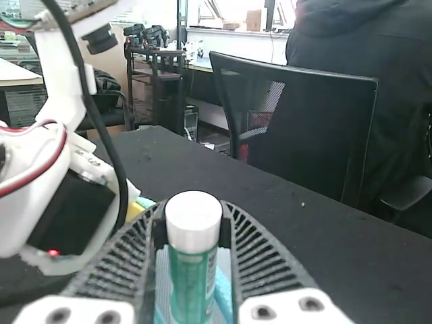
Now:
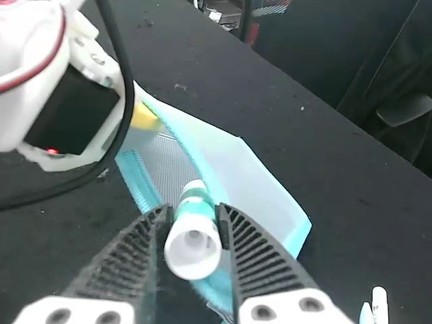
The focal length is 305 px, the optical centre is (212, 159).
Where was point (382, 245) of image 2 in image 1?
out of view
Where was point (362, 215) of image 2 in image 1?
[398, 303]
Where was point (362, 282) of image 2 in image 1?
out of view
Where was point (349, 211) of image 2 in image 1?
[383, 301]
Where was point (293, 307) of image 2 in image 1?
on the gripper
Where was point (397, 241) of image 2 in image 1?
out of view
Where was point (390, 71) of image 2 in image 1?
[378, 160]
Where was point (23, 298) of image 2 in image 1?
out of view
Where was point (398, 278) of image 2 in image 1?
out of view
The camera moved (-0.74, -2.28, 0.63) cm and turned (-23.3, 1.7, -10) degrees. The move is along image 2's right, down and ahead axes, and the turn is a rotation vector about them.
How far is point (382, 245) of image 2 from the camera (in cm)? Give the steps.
Same point in image 1: out of view, so can't triangulate
Depth ≈ 31.8 cm
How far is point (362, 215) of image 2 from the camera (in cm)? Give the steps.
Same point in image 1: (398, 303)
Lens distortion: small
With the camera's turn undone = (398, 303) rotated by (23.3, -1.7, 10) degrees = (352, 194)
Shift in y = 194 - 215 = -21 px
Pixels from centre = 194 - 159 = 35 px
Depth = (focal length · move down - pixels from centre · move ahead) / shift = (305 · (-2.28) - 35 · 0.63) / (-21) = (-695.4 - 22.05) / (-21) = -717.45 / (-21) = 34.2 cm
